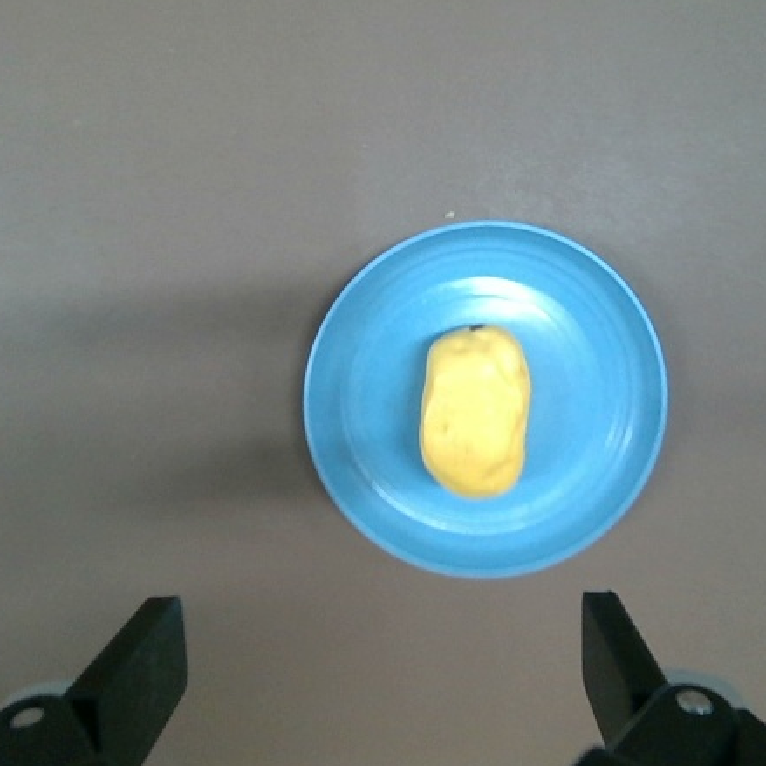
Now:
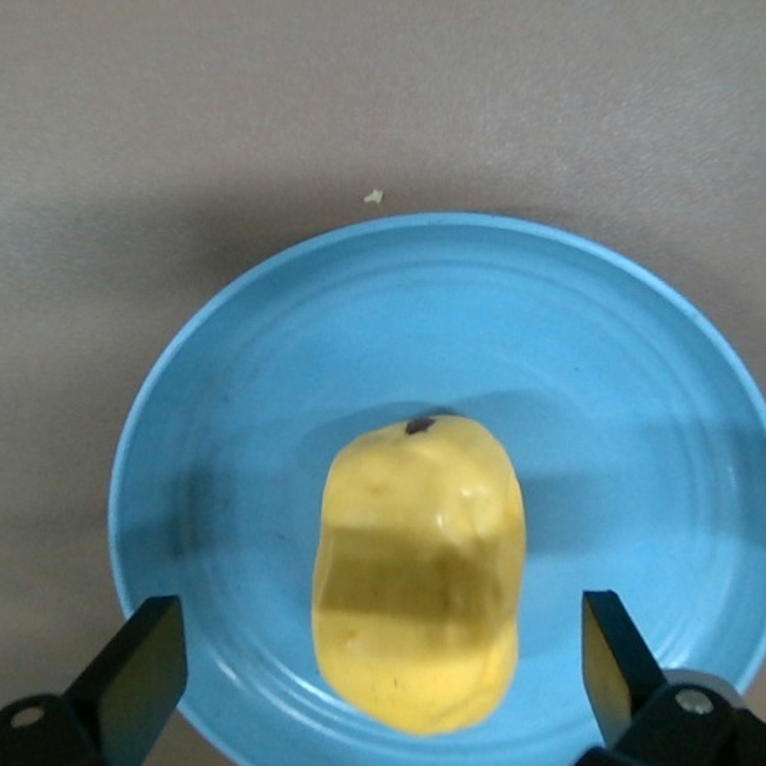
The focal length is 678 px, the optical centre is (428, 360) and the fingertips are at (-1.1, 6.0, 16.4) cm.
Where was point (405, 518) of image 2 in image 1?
[473, 365]
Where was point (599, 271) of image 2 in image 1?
[567, 254]
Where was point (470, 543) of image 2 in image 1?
[506, 378]
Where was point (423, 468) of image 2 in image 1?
[481, 342]
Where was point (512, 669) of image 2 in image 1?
[522, 457]
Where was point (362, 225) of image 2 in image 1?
[446, 227]
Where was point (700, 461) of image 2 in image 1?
[620, 358]
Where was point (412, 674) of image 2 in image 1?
[476, 444]
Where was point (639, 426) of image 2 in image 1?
[588, 339]
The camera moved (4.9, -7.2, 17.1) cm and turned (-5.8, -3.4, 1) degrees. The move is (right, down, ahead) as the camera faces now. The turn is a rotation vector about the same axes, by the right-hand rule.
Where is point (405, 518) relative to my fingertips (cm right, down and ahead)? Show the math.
Same point in image 1: (473, 365)
Lens distortion: small
Without the rotation = (473, 365) rotated by (5.8, 3.4, -1) degrees = (513, 295)
Disparity in y = 295 - 518 = -223 px
Pixels from centre = 295 - 360 = -65 px
Depth = (focal length * move down - pixels from centre * move ahead) / disparity = (678 * (-7.2) - (-65) * 17.1) / (-223) = (-4881.6 - (-1111.5)) / (-223) = -3770.1 / (-223) = 16.9 cm
Right of the camera = (x - centre x) * depth / focal length = (405 - 428) * 16.9 / 678 = -0.6 cm
Down from the camera = (y - centre y) * depth / focal length = (518 - 360) * 16.9 / 678 = 3.9 cm
From the fingertips = (right, down, depth) - fingertips = (-0.6, 3.9, 16.9) - (-1.1, 6.0, 16.4) = (0.5, -2.1, 0.5) cm
Would closing now pinch that exact spot? no
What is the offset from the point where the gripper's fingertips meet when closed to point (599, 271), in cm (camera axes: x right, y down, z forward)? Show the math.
Same point in image 1: (567, 254)
Lens distortion: small
Without the rotation = (567, 254) rotated by (5.8, 3.4, -1) degrees = (610, 177)
Disparity in y = 177 - 271 = -94 px
Pixels from centre = 177 - 360 = -183 px
Depth = (focal length * move down - pixels from centre * move ahead) / disparity = (678 * (-7.2) - (-183) * 17.1) / (-94) = (-4881.6 - (-3129.3)) / (-94) = -1752.3 / (-94) = 18.6 cm
Right of the camera = (x - centre x) * depth / focal length = (599 - 428) * 18.6 / 678 = 4.7 cm
Down from the camera = (y - centre y) * depth / focal length = (271 - 360) * 18.6 / 678 = -2.4 cm
From the fingertips = (right, down, depth) - fingertips = (4.7, -2.4, 18.6) - (-1.1, 6.0, 16.4) = (5.8, -8.4, 2.2) cm
Would closing now pinch that exact spot? no
